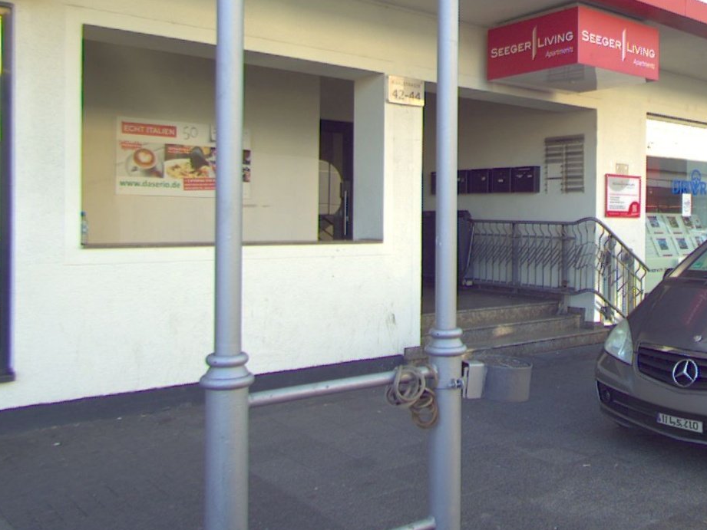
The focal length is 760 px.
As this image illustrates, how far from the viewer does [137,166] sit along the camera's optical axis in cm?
790

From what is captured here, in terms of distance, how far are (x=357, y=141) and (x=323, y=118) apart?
3.59 meters

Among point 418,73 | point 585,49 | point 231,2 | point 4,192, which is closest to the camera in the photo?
point 231,2

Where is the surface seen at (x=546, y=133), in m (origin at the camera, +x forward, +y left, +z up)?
(9.29, -2.43, 1.58)

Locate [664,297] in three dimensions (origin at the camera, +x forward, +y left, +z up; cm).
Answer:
(495, -212, -22)

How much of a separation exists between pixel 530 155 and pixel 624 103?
1.37m

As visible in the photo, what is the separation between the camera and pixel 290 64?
22.7 ft

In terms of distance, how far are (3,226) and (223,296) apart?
1.57 meters

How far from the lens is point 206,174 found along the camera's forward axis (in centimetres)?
826

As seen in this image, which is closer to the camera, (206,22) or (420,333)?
(206,22)

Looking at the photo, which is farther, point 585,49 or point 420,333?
point 420,333

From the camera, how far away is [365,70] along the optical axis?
7.08 meters

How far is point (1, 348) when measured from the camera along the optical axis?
5.56m

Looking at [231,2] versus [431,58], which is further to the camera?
[431,58]

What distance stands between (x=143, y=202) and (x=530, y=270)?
466 cm

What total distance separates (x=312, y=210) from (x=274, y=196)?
0.49m

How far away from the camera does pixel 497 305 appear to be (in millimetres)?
8504

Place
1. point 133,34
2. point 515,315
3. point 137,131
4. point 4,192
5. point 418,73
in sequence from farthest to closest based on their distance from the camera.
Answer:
1. point 515,315
2. point 137,131
3. point 418,73
4. point 133,34
5. point 4,192

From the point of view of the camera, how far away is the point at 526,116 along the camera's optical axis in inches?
376

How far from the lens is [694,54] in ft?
28.1

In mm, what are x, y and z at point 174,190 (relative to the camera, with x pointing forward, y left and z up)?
(8089, 1759, 731)

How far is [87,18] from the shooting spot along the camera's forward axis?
562 cm

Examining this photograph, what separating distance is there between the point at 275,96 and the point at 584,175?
3691 millimetres
